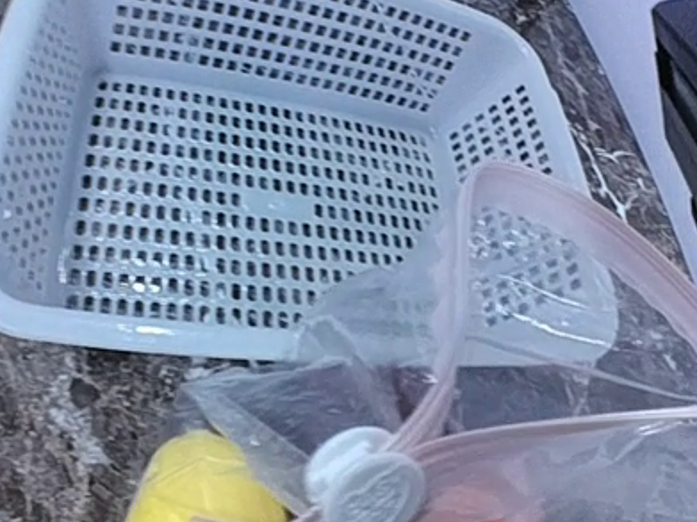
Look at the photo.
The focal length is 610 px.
What distance is pixel (325, 261) from the camera at? I need it in millimeters. Digits only.
Answer:
392
Between pixel (325, 261) and pixel (50, 161), what's the distance? I need it in millimeters. Digits only.
Answer:
180
distance pixel (368, 203) and pixel (170, 118)
I need it in millimeters. Digits only.
Answer:
150
What's the 3D distance pixel (662, 205) to pixel (127, 57)? I need it in millimeters. Digits only.
Answer:
546
How far is pixel (127, 57) from where the picture was taken? I need it in millimeters. Digits only.
Answer:
382
Let me know the depth of pixel (368, 203). I need it in millimeters. Digits only.
Answer:
432
Does pixel (170, 118) appear closer to the camera than pixel (50, 161) in this picture?
Answer:
no
